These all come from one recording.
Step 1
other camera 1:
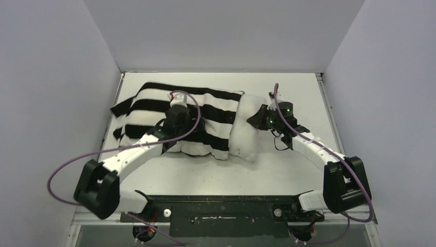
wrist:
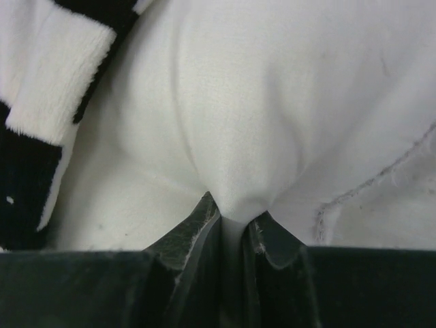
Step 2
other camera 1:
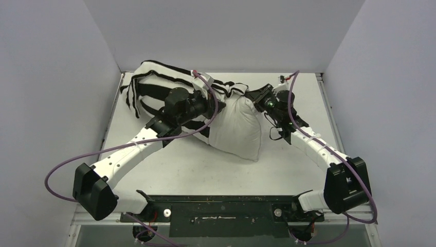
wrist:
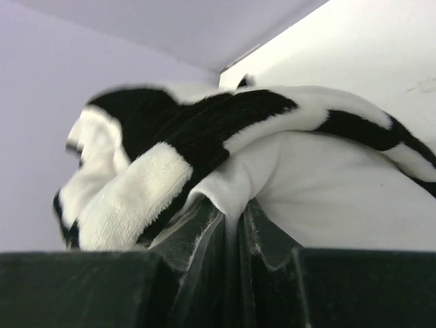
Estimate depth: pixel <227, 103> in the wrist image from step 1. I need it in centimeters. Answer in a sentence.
It's about 15.0 cm away.
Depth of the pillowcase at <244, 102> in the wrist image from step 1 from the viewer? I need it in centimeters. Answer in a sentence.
The depth is 14.8 cm.
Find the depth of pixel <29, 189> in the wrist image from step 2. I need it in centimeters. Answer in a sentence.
I'd estimate 69.5 cm.
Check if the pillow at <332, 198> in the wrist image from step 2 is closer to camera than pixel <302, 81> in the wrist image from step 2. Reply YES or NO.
YES
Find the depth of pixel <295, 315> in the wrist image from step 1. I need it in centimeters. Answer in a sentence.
The camera is 3.8 cm from pixel <295, 315> in the wrist image from step 1.
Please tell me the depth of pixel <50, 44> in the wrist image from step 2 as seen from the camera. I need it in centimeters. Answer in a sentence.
It's roughly 72.3 cm from the lens.
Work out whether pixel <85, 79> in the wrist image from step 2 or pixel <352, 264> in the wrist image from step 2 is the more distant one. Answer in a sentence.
Pixel <85, 79> in the wrist image from step 2 is further away.
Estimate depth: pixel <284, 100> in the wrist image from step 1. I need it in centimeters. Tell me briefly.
Roughly 15.1 cm.
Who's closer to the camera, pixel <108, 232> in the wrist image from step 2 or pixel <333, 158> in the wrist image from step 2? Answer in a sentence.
Pixel <108, 232> in the wrist image from step 2 is in front.
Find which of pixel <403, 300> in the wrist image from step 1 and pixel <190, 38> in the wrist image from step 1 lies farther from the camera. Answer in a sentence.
Pixel <190, 38> in the wrist image from step 1 lies farther out.
